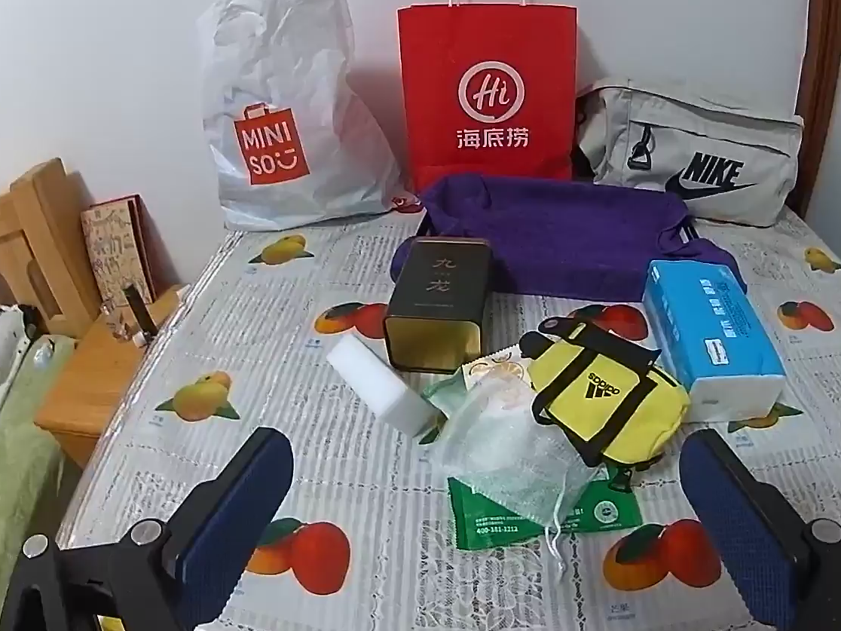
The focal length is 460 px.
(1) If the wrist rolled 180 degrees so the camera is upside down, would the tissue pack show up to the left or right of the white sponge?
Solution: left
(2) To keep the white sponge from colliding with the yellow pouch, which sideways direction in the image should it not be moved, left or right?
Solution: right
